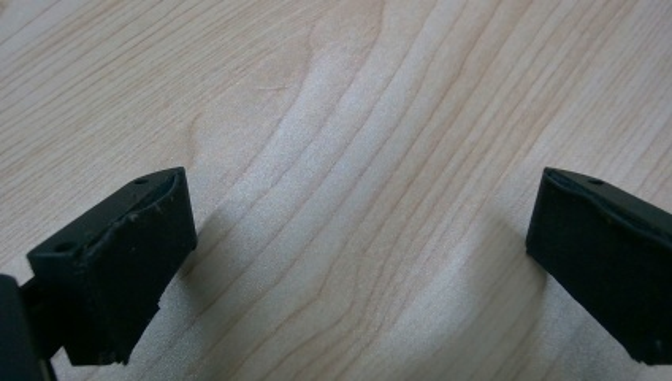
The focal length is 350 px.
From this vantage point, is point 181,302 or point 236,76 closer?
point 181,302

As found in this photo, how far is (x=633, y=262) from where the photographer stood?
0.197 ft

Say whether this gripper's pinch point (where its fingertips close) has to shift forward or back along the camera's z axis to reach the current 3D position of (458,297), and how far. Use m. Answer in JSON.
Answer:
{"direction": "back", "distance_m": 0.018}

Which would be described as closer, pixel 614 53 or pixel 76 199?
pixel 76 199

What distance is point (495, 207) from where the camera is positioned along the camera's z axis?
0.099 m

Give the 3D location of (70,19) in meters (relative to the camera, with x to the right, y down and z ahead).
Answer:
(-0.098, -0.063, 0.126)

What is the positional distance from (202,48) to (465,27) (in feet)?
0.313

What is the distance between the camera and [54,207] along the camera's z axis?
98 millimetres

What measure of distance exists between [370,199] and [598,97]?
0.086 m

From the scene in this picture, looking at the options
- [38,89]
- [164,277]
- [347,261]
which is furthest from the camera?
[38,89]

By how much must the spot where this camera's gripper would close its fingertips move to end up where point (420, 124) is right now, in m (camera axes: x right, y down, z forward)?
(0.022, -0.016, 0.002)

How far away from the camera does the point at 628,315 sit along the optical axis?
62mm

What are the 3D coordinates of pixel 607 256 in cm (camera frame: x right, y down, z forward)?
(5.1, 1.2, 6.5)

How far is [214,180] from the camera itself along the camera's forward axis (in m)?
0.102

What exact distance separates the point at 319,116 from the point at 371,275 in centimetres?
5.2

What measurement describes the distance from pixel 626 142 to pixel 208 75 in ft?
0.452

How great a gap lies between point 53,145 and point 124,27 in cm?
5.0

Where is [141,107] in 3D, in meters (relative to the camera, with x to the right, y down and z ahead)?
(-0.063, -0.027, 0.112)

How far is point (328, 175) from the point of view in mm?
103

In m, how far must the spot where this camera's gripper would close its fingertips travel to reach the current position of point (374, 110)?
0.023

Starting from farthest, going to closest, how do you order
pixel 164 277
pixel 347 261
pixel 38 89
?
pixel 38 89 → pixel 347 261 → pixel 164 277

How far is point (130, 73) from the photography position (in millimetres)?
117

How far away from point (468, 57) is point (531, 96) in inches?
0.98

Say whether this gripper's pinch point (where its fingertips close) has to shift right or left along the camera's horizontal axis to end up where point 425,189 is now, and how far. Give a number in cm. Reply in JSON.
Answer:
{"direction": "right", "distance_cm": 2.2}

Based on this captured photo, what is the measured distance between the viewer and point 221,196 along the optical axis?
0.328 feet

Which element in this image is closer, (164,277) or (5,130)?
(164,277)

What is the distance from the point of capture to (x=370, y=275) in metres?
0.092
